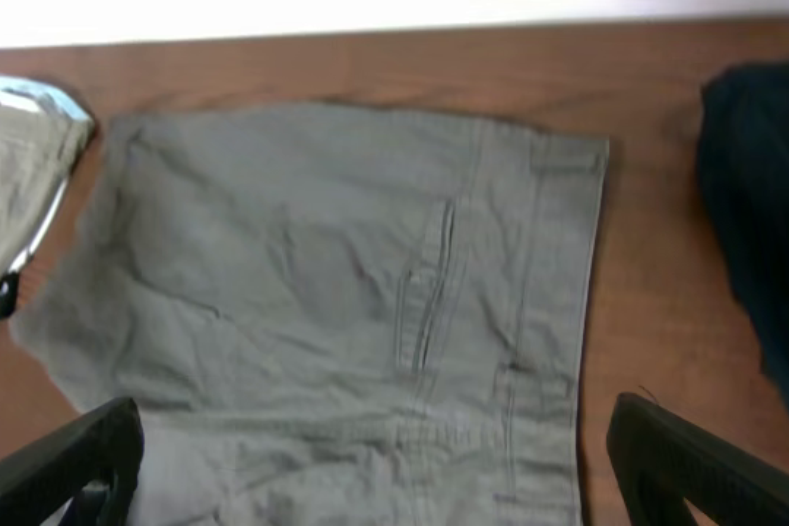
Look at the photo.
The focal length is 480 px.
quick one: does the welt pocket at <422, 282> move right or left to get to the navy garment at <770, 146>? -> right
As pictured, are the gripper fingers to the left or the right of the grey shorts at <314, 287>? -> right
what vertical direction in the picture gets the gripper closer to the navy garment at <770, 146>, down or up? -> up
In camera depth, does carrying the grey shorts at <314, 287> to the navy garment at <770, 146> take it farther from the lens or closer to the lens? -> closer
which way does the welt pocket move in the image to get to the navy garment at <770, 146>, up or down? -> up
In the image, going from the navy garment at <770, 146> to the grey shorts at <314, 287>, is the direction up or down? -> down
